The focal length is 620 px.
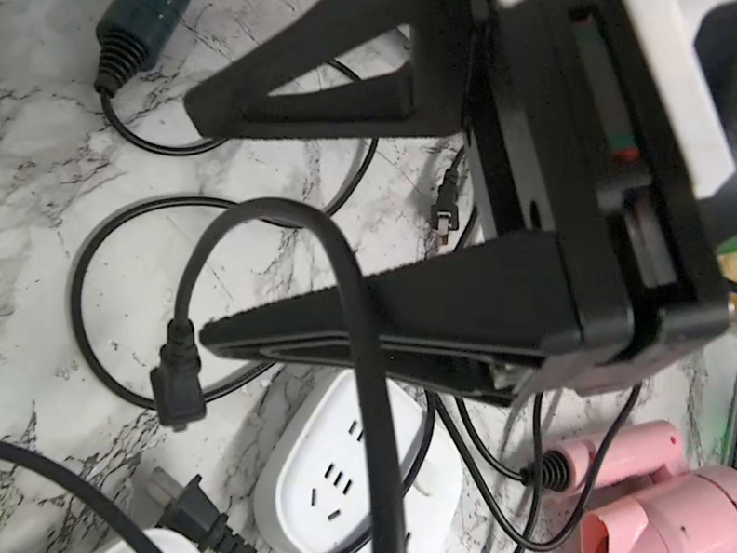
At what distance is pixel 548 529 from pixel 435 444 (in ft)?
0.404

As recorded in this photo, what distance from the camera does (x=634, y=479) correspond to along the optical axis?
1.487 ft

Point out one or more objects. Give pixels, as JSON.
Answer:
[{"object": "pinched black cord", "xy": [381, 462]}]

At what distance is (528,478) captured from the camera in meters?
0.394

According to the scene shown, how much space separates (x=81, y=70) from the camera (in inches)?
12.89

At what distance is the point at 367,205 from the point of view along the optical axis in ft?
1.341

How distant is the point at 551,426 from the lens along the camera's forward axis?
17.36 inches

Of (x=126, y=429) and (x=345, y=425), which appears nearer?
(x=126, y=429)

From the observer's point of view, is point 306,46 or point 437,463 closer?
point 306,46

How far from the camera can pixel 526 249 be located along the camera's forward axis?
0.112m

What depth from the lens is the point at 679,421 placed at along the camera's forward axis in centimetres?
52.6

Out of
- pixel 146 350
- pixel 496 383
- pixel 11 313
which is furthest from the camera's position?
pixel 146 350

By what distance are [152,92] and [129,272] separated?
0.100 meters

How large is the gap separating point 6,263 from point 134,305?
0.190 ft

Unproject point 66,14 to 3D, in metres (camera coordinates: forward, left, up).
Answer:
(0.333, 0.162, 0.132)

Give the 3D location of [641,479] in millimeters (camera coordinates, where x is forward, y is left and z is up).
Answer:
(455, -198, -137)

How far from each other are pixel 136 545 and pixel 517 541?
22.4 cm

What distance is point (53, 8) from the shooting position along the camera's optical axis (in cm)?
33.0
